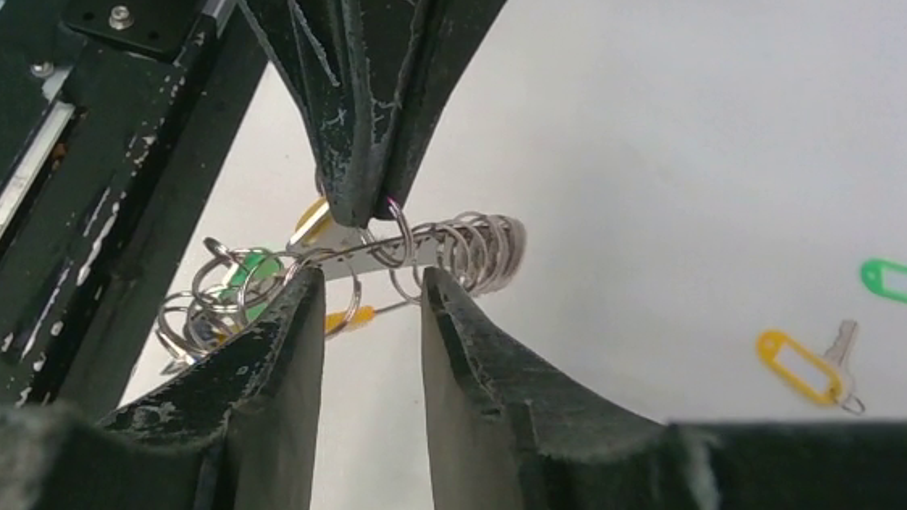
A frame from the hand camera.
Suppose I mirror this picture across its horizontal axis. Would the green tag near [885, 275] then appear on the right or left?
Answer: right
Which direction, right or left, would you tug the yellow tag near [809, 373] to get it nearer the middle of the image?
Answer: left
